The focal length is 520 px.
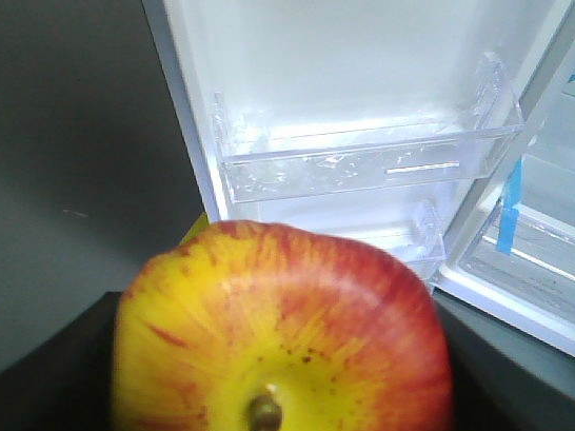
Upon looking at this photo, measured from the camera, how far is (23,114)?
1.486 meters

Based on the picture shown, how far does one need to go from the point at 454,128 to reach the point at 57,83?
1.367 meters

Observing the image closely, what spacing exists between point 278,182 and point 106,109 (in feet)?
3.860

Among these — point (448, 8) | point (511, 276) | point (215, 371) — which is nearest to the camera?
point (215, 371)

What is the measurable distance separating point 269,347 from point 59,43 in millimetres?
1690

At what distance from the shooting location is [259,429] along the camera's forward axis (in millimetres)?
85

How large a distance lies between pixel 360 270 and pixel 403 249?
70.5cm

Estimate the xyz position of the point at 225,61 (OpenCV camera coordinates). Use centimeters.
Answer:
(-5.5, -13.8, 46.1)

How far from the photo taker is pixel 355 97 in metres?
0.535

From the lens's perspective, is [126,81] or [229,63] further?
[126,81]

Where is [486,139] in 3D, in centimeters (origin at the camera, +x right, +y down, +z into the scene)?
(18.4, -7.0, 48.7)

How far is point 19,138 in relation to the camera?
4.814 feet

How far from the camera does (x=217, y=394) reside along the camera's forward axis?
0.282ft

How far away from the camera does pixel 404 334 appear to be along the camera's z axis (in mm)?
86

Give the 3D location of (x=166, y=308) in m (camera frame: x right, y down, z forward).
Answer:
(-0.019, 0.015, 0.084)

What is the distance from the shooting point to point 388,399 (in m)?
0.083

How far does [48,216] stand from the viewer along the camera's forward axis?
4.407 feet

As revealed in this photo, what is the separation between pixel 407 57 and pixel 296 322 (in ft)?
1.497

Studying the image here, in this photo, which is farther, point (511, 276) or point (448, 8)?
point (511, 276)

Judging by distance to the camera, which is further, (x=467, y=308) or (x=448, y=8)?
(x=467, y=308)

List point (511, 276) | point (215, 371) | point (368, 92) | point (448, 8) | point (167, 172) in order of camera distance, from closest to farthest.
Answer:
point (215, 371)
point (448, 8)
point (368, 92)
point (511, 276)
point (167, 172)

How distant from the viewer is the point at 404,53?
493 mm

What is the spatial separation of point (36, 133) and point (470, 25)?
1348 millimetres
